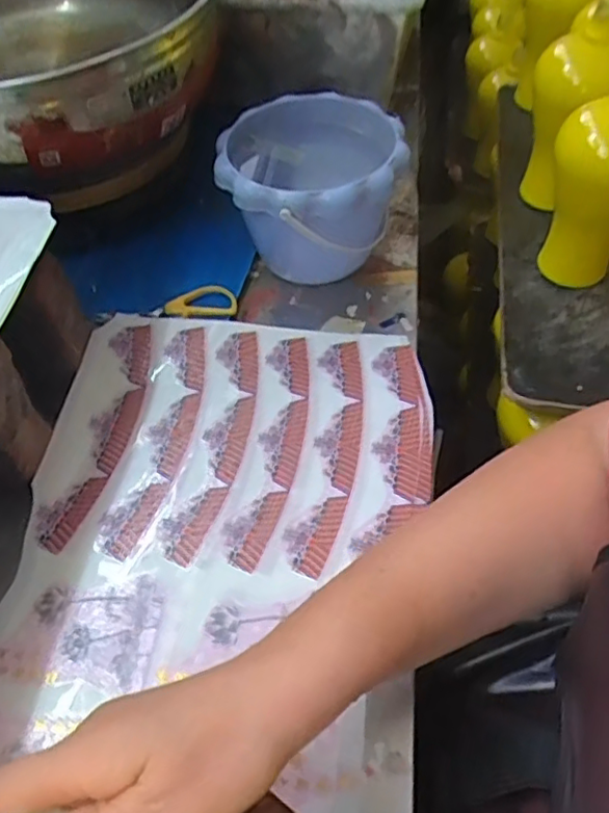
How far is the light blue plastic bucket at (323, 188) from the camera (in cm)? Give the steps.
Edges: (213, 165), (406, 165)
Real size ~ 16.7 cm
Size in pixels = 406 - 213 = 193 px
Focal length ~ 640 px
Distance = focal length * real size / size in pixels = 640 * 16.7 / 193 = 55.4 cm
